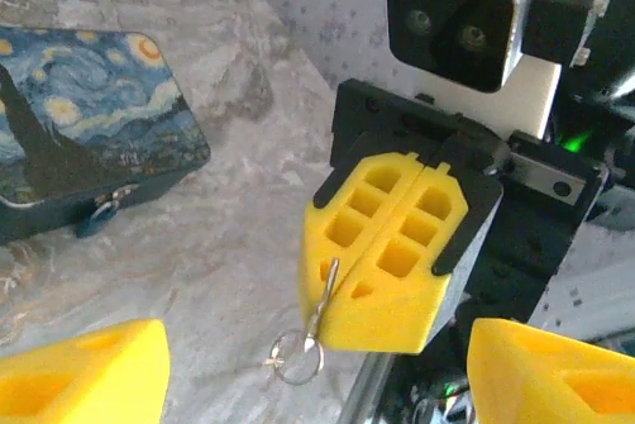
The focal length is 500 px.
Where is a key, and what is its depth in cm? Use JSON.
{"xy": [295, 358], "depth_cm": 47.3}
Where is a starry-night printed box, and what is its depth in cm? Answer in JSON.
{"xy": [36, 122], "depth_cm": 31.7}
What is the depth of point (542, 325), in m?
0.493
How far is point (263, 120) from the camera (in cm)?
62.5
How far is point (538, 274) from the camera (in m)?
0.185
